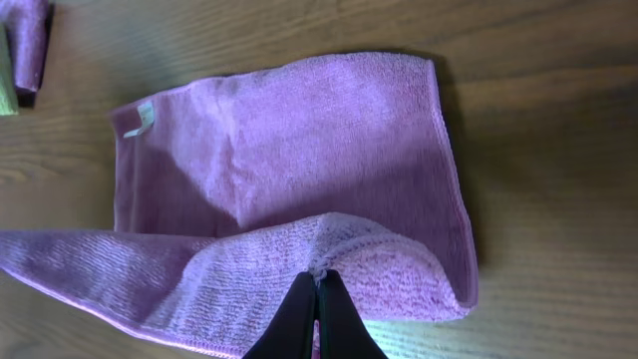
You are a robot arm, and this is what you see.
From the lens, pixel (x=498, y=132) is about 6 inches away.
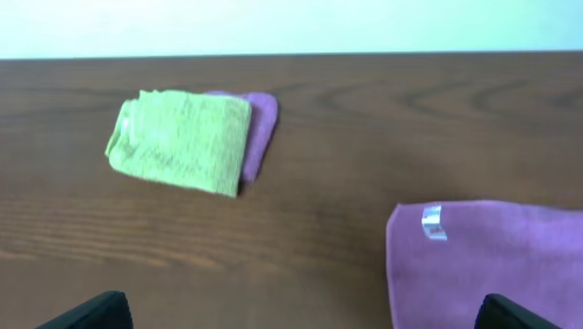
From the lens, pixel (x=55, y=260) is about 16 inches away.
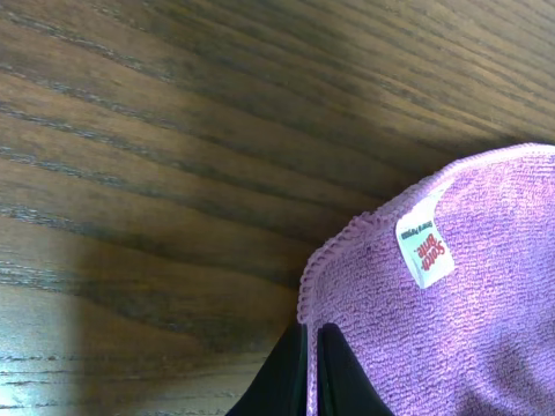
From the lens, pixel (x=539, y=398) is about 6 inches away.
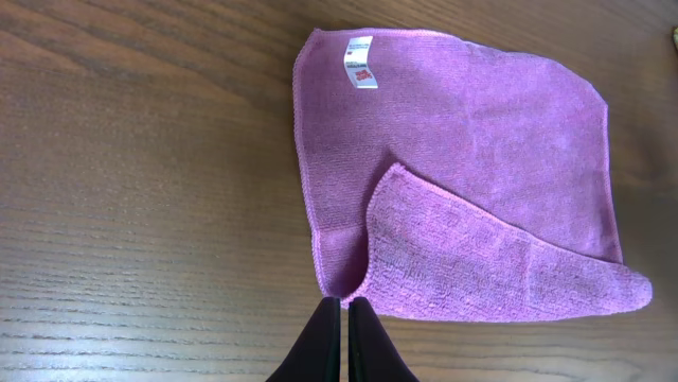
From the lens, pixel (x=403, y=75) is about 10 inches away.
